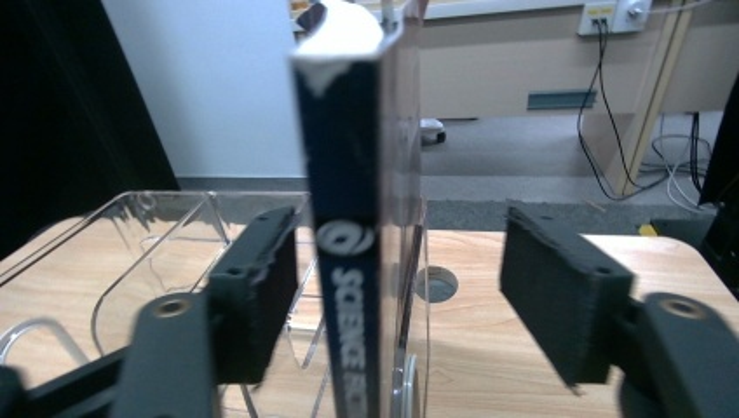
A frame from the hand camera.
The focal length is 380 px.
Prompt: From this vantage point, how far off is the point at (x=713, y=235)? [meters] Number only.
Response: 1.087

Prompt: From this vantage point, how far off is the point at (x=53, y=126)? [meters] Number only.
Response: 1.377

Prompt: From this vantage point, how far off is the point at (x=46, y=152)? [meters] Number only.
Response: 1.374

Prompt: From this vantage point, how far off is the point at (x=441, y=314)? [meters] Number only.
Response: 0.337

